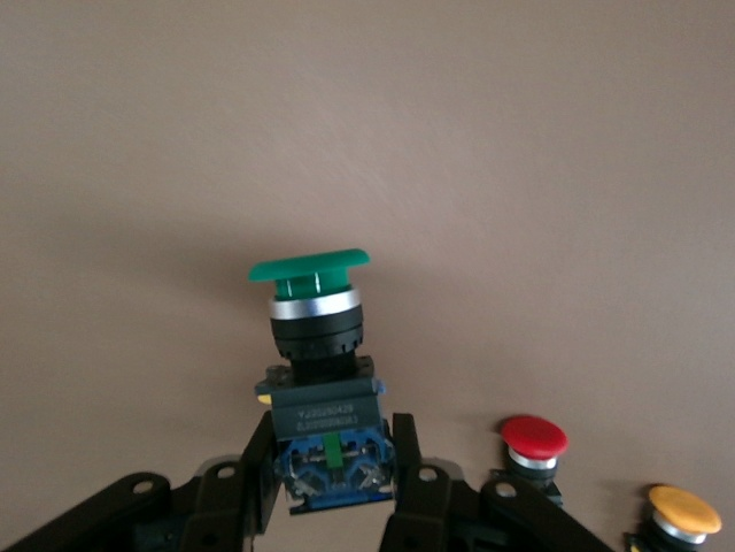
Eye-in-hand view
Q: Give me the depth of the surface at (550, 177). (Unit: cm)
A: 27.2 centimetres
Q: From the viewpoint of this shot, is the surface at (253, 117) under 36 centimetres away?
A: yes
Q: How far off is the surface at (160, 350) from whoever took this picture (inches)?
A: 10.6 inches
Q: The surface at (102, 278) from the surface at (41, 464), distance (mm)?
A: 125 millimetres
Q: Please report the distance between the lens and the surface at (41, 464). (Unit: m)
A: 0.274 metres
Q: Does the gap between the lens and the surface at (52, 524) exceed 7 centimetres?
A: yes
